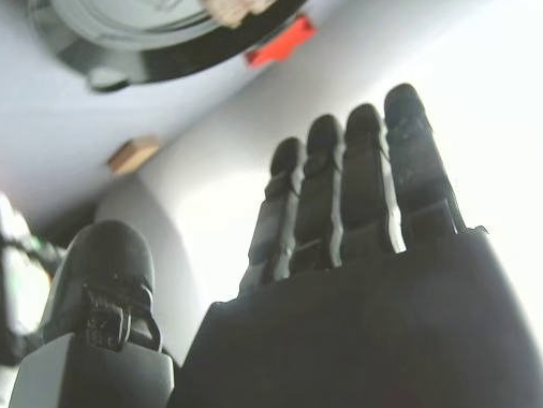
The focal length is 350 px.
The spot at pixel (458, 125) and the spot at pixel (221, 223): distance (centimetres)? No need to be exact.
30 centimetres
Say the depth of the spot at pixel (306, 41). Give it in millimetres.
345 millimetres
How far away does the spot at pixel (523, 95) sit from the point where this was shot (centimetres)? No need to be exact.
29 centimetres
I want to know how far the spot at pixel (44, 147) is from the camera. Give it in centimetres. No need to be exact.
29 centimetres
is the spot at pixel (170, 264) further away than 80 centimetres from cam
no
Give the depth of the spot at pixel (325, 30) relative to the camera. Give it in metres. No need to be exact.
0.33 metres
